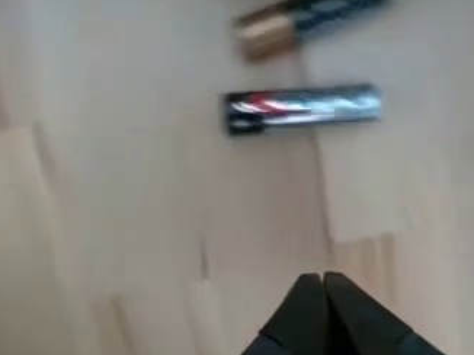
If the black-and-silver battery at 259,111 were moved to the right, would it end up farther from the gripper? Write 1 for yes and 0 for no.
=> 0
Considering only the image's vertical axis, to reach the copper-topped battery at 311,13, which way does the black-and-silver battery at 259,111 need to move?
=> up
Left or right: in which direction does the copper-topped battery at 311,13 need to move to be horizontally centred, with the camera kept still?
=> left
